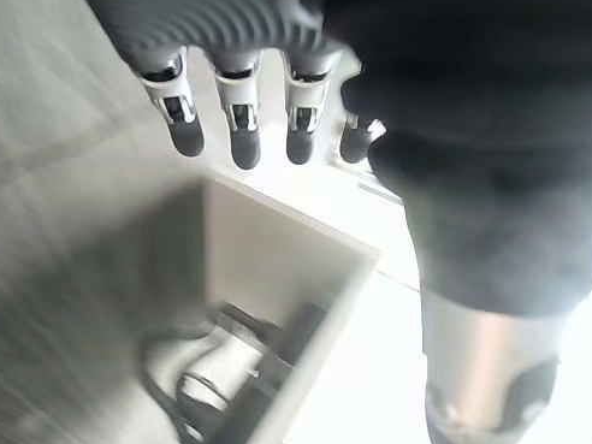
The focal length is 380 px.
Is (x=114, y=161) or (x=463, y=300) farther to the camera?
(x=114, y=161)

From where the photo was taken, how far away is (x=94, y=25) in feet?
2.488

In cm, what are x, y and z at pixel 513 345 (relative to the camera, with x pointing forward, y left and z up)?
(6.1, -3.6, -2.0)

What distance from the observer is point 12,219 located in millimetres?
764

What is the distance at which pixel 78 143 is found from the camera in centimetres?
83.3

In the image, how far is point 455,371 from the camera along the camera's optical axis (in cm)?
6.9

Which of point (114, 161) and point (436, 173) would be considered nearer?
point (436, 173)

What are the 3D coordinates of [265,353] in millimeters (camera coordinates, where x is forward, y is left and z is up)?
(1013, 87, -362)

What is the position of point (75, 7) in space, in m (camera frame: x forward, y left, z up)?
(0.707, 0.409, 0.396)

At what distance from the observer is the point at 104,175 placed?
93.4cm

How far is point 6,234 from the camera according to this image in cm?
76.3

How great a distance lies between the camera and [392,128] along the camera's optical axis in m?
0.061

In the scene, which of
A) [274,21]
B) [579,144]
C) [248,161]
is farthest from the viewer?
[248,161]

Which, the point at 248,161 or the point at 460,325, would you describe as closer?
the point at 460,325

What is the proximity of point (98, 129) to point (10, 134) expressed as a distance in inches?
7.48

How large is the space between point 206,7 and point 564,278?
74 millimetres

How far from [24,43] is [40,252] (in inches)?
17.37

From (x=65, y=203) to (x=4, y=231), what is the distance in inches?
5.36

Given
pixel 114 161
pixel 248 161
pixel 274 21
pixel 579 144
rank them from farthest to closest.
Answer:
pixel 114 161 → pixel 248 161 → pixel 274 21 → pixel 579 144

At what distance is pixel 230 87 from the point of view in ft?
0.481

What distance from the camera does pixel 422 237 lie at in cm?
6.8

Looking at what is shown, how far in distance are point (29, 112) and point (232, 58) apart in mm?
778

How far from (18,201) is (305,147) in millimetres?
807
